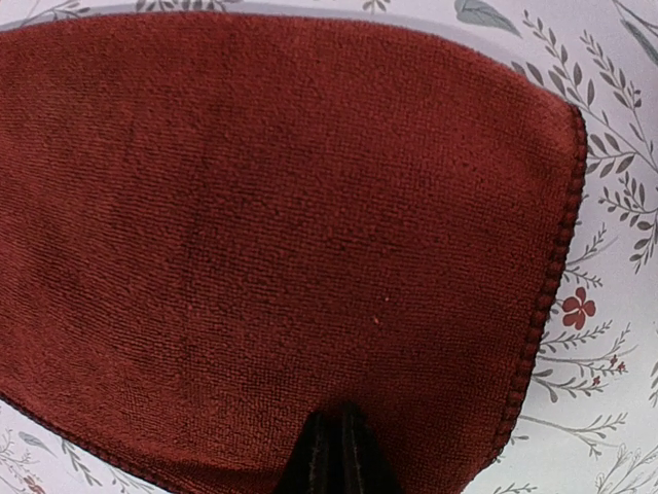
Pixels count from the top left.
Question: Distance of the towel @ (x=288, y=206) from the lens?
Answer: 8.6 cm

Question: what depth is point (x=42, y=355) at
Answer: 9.1 cm

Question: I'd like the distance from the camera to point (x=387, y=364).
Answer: 8.9 cm

